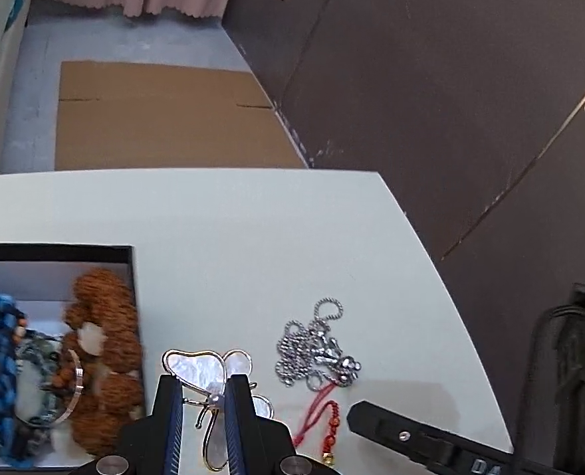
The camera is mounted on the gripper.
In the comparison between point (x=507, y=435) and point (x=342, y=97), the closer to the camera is point (x=507, y=435).
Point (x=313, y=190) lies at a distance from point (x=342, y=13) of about 849 millimeters.
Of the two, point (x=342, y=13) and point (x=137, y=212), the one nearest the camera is point (x=137, y=212).
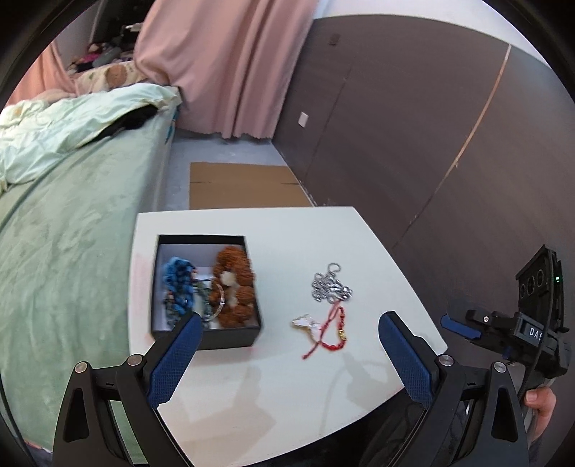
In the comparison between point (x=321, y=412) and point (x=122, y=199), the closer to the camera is point (x=321, y=412).
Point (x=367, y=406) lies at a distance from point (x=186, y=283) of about 256 millimeters.
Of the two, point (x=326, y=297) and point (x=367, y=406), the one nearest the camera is point (x=367, y=406).
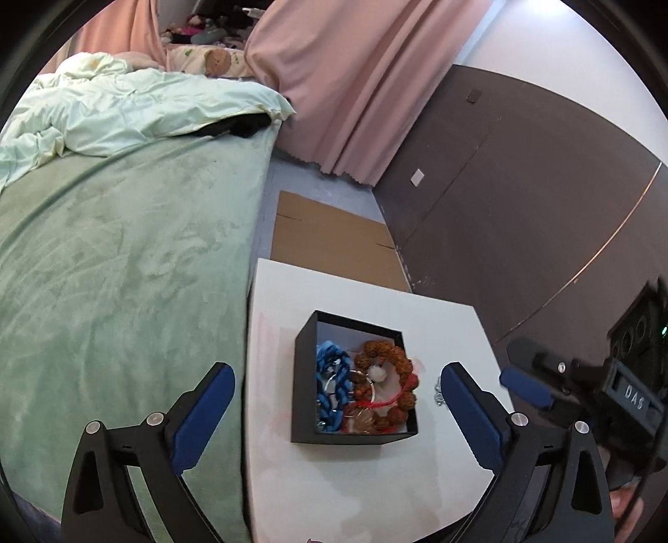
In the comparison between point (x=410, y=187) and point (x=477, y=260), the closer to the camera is point (x=477, y=260).
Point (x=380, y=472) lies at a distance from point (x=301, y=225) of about 1122 millimeters.
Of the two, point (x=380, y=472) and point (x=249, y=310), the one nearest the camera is point (x=380, y=472).
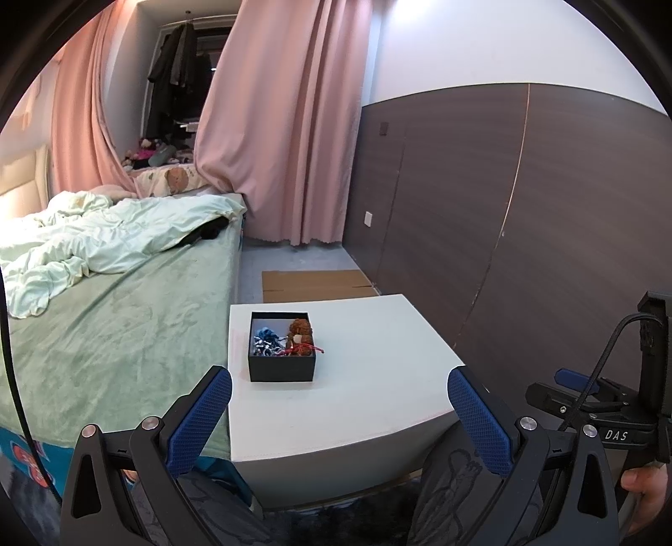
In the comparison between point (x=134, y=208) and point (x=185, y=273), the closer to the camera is point (x=185, y=273).
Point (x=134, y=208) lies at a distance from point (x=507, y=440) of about 1515 millimeters.
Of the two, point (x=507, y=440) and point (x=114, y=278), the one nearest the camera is point (x=507, y=440).
